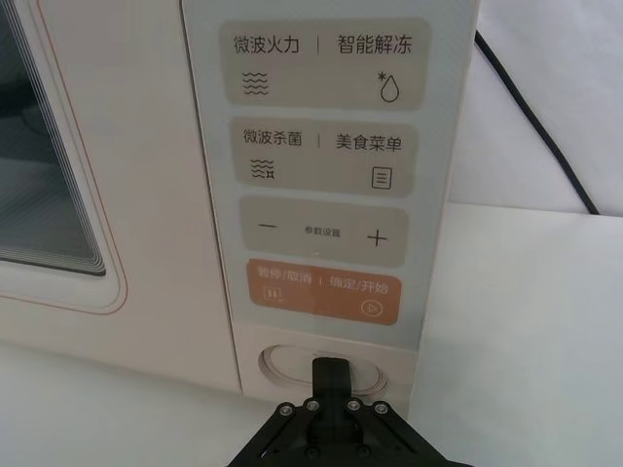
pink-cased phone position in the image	pink-cased phone not visible
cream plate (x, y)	not visible
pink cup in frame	no
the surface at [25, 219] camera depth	17.7 cm
